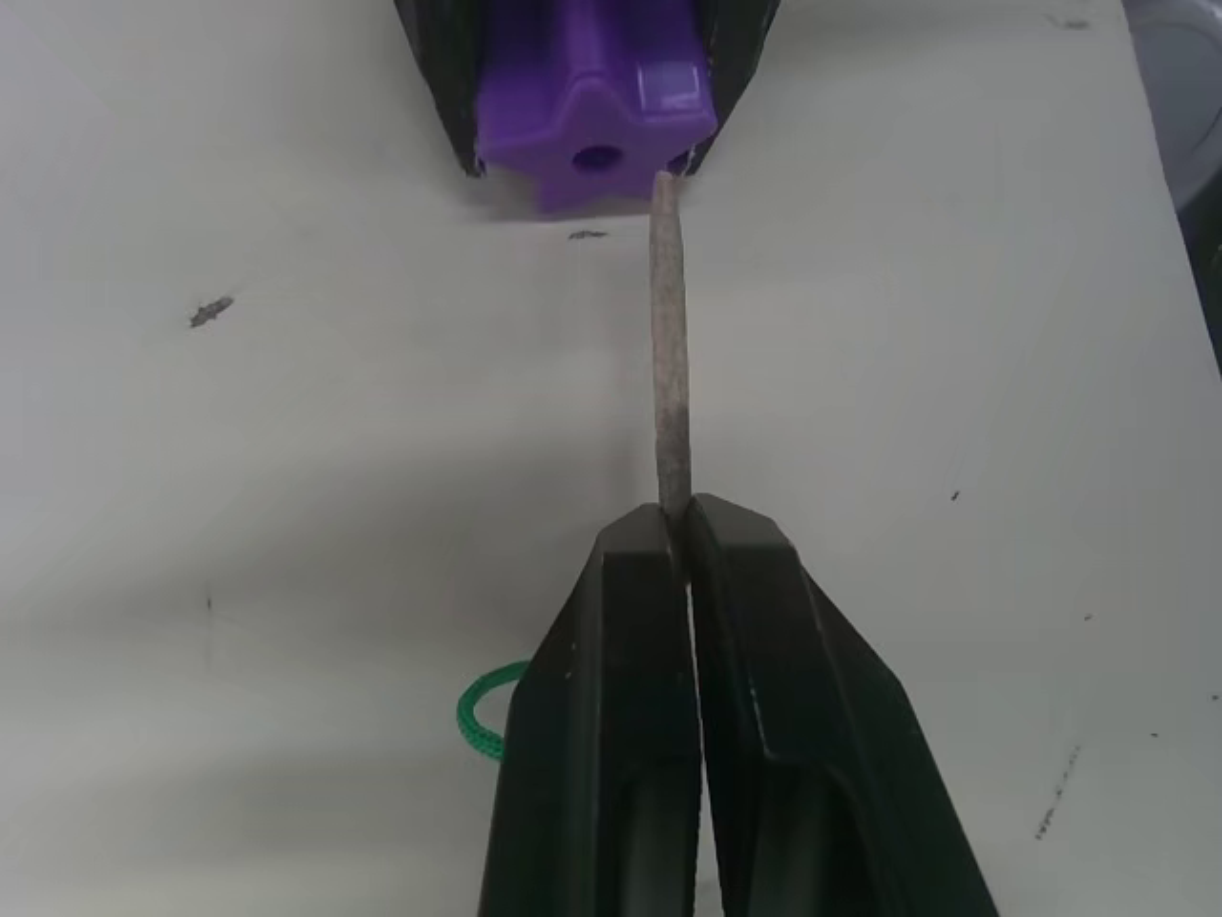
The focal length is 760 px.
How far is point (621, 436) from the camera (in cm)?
12.0
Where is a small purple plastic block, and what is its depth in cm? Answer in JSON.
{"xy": [596, 94], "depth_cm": 9.7}
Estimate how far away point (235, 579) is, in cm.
11.5
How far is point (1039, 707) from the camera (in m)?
0.117
